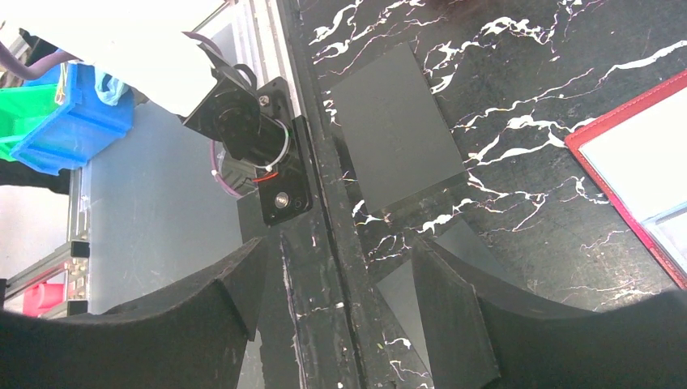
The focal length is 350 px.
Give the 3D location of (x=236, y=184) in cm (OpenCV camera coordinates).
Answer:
(-14.9, -1.9, 48.5)

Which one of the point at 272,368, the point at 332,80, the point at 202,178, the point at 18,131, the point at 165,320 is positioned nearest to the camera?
the point at 165,320

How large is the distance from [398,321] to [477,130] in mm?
191

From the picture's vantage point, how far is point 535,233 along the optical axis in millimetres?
290

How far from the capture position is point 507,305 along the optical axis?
0.071 m

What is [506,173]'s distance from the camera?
1.021ft

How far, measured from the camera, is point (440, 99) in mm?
359

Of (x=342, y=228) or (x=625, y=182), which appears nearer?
(x=625, y=182)

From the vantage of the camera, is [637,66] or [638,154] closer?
[638,154]

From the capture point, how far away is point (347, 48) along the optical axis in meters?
0.436

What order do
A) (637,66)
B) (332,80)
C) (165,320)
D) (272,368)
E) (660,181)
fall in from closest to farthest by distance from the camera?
1. (165,320)
2. (660,181)
3. (637,66)
4. (272,368)
5. (332,80)

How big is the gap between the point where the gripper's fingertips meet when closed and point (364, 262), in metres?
0.220

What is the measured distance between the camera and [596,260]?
0.265 meters

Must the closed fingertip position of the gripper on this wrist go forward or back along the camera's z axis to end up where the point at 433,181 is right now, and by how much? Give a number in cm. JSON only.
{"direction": "forward", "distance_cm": 16.8}

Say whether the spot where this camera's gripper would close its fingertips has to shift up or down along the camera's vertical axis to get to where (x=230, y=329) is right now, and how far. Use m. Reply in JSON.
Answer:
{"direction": "down", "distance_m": 0.018}

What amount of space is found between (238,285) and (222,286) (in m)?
0.014

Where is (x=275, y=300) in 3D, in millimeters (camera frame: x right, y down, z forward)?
(-80, 118, 405)

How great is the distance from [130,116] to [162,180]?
18.7 centimetres

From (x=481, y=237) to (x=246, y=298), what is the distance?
0.813ft

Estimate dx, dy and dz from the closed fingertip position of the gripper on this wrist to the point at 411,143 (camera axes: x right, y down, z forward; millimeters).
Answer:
(67, -72, 187)

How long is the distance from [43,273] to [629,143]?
3.061ft

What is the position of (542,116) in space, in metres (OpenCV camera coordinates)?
(0.174, -0.072, 0.306)

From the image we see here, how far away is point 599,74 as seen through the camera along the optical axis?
0.291 metres

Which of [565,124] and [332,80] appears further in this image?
[332,80]

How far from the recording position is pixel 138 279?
1.807 ft

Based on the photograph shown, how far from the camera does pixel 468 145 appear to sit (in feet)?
1.095

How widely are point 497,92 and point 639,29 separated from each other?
4.45 inches
